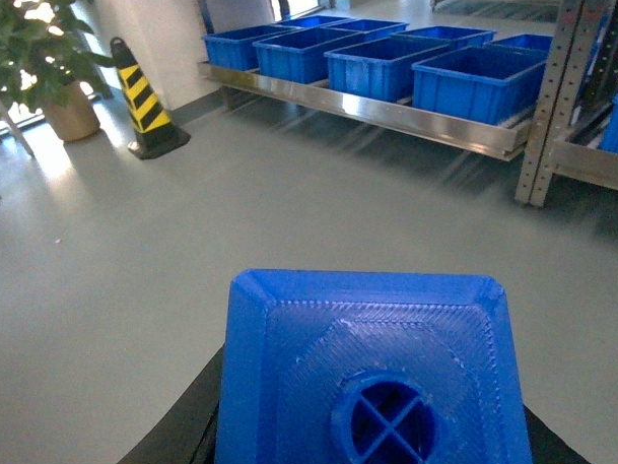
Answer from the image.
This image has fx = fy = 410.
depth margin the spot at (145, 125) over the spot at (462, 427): 2.422 m
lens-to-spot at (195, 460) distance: 0.062 m
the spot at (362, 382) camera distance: 0.063 m
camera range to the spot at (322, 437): 0.062 m
